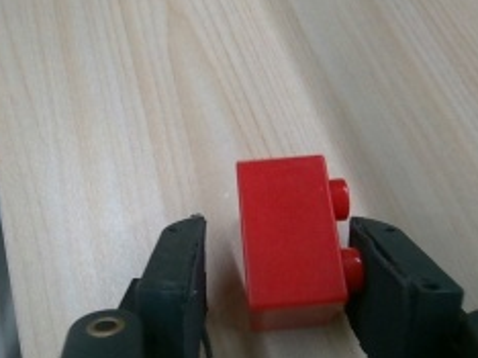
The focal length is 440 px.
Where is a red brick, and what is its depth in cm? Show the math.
Position in the image: (293, 242)
Opposite edges: (243, 246), (339, 239)
Apparent size = √((339 - 243)² + (246 - 239)²) = 96 px
Physical size ≈ 1.8 cm
Depth = focal length · physical size / apparent size = 440 · 1.8 / 96 = 8.2 cm
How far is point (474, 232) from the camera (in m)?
0.120
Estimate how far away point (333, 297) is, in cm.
7.9
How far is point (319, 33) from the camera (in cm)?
14.8
